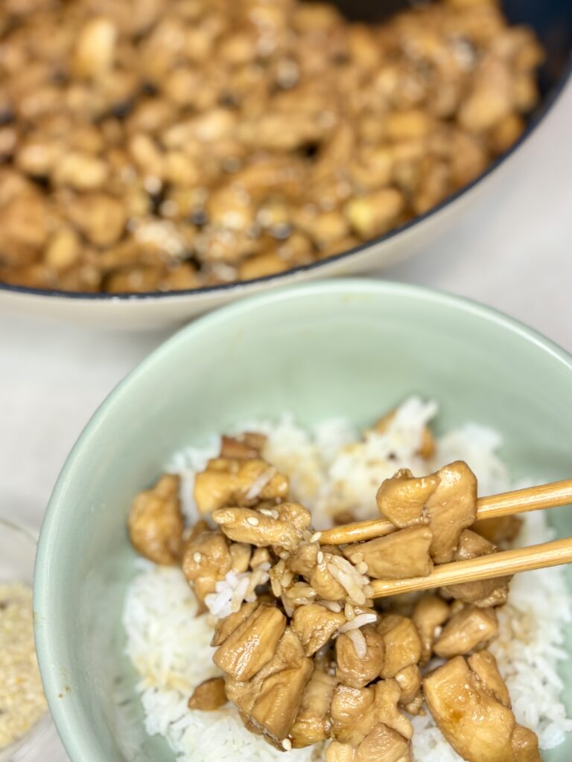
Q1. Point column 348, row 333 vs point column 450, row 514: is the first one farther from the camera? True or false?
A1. true

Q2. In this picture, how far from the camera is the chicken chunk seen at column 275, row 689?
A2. ~331 millimetres

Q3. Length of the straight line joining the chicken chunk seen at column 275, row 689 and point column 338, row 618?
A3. ~26 millimetres

